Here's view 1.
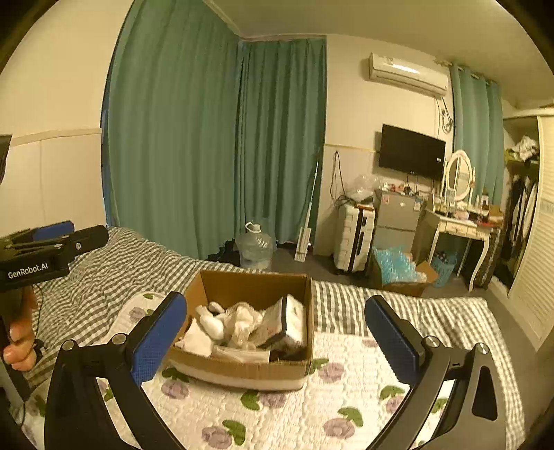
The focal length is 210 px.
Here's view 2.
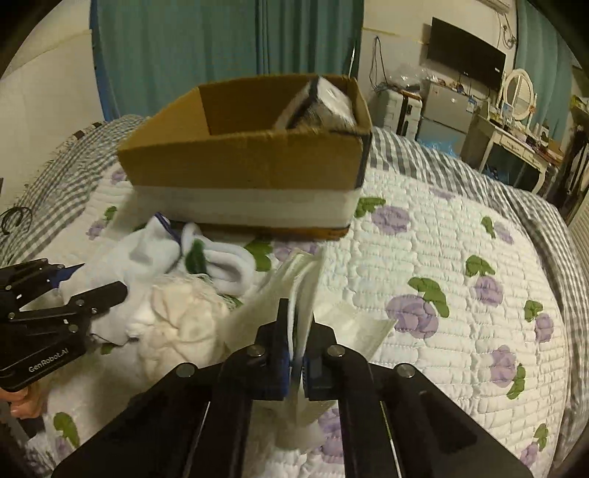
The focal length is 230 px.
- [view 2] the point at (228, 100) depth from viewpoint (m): 0.3
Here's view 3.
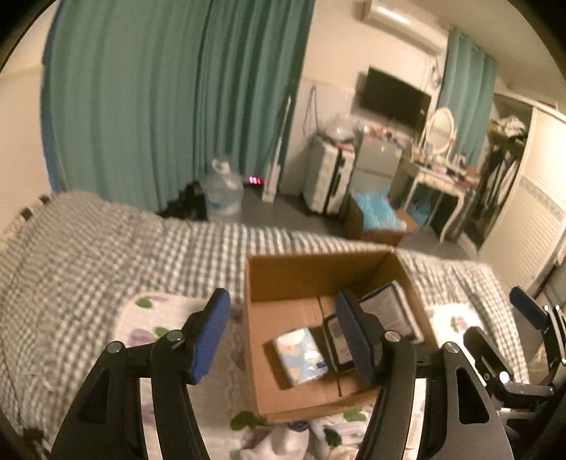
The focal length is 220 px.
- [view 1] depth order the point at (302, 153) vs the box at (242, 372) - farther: point at (302, 153)
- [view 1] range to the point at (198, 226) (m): 1.7
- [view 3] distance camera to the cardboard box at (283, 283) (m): 0.3
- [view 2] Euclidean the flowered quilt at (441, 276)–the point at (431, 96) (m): 1.6
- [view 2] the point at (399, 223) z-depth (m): 0.2
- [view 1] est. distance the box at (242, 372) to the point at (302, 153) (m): 2.1
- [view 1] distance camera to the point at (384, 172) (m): 1.9
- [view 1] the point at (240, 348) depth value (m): 0.3
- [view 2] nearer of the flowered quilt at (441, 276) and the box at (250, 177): box
